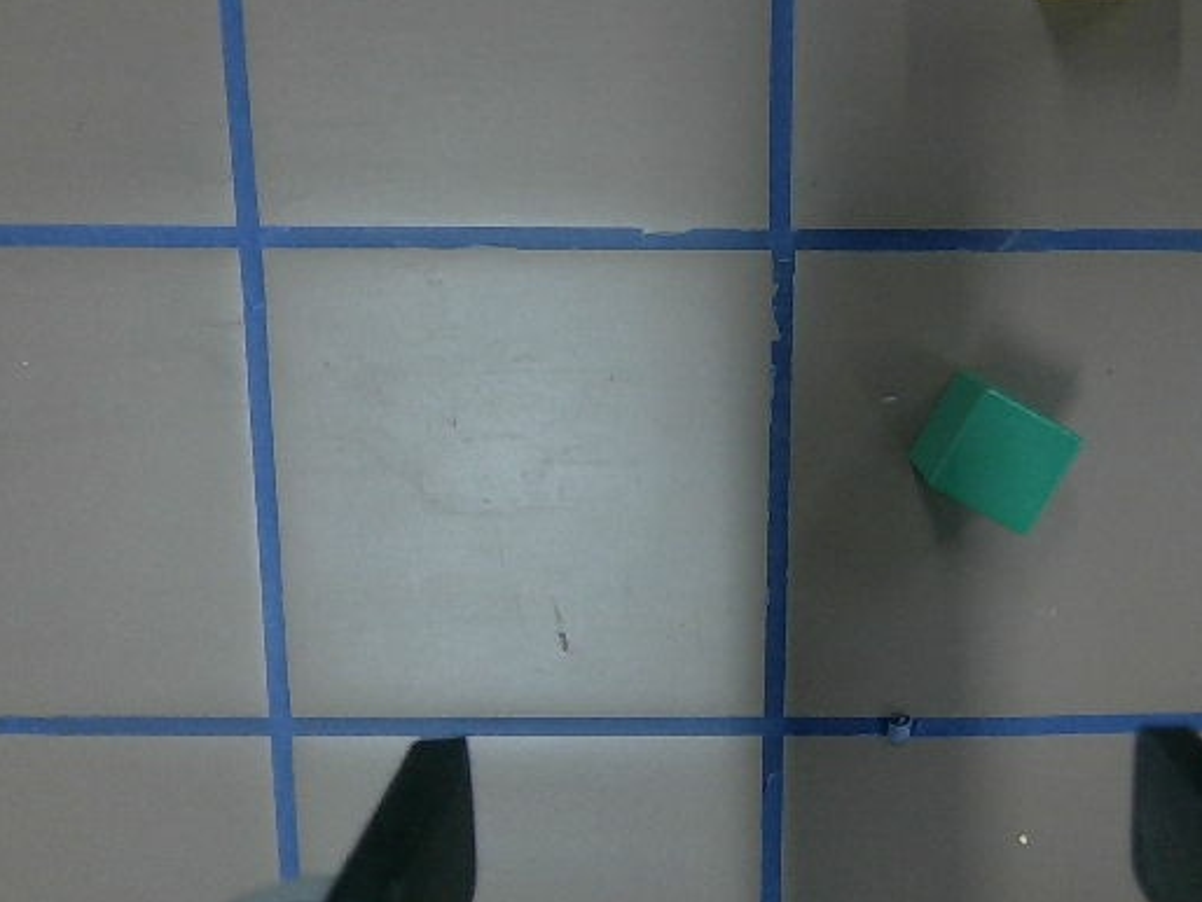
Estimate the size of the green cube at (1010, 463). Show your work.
Actual size ≈ 6.1 cm
Edges: (932, 419), (1056, 490)
Size in pixels = √((1056 − 932)² + (490 − 419)²) = 143 px
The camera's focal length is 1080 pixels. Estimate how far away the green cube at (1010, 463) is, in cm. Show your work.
Depth = focal length × actual size ÷ size in pixels = 1080 × 6.1 ÷ 143 = 46.1 cm
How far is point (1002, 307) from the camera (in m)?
0.498
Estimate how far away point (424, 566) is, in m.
0.516
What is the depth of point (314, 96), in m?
0.476
